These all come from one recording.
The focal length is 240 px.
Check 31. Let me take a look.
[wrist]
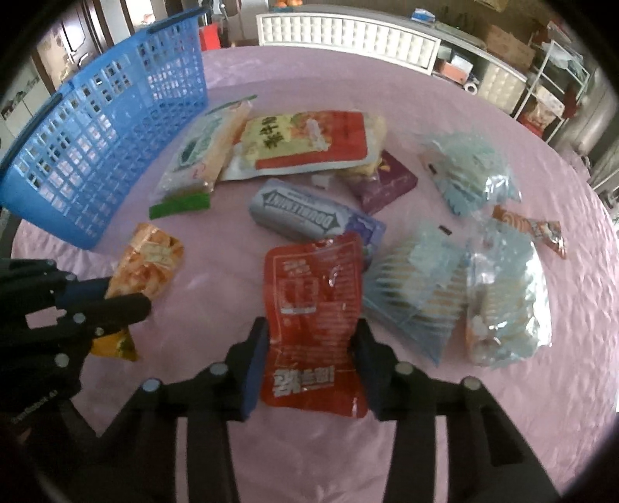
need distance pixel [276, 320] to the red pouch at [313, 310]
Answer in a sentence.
It comes to 2 cm.

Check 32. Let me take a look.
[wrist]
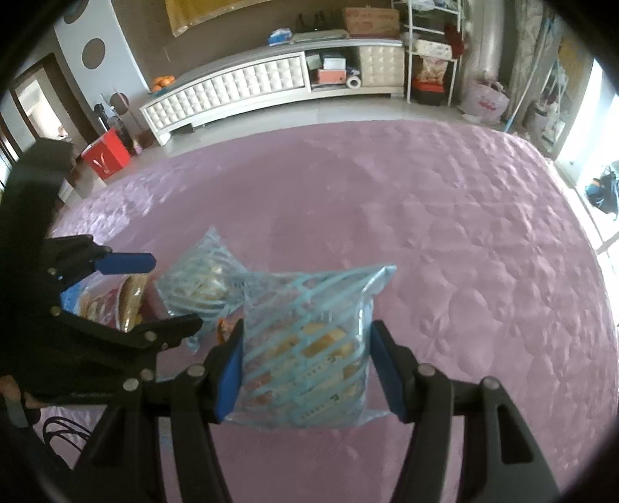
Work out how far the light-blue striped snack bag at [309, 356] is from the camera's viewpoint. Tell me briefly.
Maybe 8 cm.

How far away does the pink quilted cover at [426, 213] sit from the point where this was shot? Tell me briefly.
Looks like 20 cm.

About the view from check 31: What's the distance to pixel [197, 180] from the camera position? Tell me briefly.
Maybe 13 cm.

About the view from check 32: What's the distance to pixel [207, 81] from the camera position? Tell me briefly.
Maybe 101 cm.

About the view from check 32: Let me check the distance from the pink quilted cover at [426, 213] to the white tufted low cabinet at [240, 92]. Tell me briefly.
Roughly 145 cm in a straight line.

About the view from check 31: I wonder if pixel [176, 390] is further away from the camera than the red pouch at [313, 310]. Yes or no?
No

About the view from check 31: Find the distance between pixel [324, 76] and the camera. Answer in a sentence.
It's roughly 21 cm from the lens.

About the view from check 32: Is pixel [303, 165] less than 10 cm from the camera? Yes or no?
No

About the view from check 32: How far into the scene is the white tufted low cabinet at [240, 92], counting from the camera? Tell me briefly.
Around 112 cm.

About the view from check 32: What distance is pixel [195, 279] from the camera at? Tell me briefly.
Depth: 17 cm.

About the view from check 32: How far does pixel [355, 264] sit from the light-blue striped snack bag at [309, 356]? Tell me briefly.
~12 cm

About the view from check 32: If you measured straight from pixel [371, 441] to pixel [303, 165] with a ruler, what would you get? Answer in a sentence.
I'd say 28 cm.

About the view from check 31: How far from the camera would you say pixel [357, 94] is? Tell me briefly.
Roughly 20 cm.

